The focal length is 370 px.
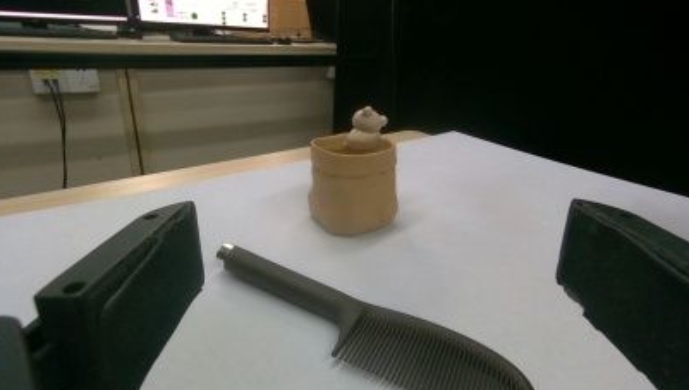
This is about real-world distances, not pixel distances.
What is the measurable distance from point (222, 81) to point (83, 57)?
1.837ft

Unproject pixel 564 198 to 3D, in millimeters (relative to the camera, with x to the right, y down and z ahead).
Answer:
(266, 4, 450)

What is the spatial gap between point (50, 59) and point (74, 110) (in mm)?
251

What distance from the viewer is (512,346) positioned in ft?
0.761

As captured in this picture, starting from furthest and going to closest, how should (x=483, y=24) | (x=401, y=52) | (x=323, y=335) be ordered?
(x=401, y=52) > (x=483, y=24) > (x=323, y=335)

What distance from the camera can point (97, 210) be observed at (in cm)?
34.5

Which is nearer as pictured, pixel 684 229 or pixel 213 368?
pixel 213 368

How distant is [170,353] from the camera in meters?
0.209

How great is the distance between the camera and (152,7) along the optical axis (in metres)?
1.502

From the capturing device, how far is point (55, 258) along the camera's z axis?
0.906ft

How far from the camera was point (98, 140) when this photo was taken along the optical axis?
4.158 ft

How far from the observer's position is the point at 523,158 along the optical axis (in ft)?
1.897

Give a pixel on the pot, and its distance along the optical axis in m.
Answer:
[353, 184], 0.311 m

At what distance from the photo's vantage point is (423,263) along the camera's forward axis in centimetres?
30.6

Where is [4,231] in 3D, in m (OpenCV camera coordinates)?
(-0.280, 0.030, 0.304)

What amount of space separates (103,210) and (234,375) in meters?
0.237

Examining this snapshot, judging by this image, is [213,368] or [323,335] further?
[323,335]

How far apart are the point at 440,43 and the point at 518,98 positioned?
0.375 metres
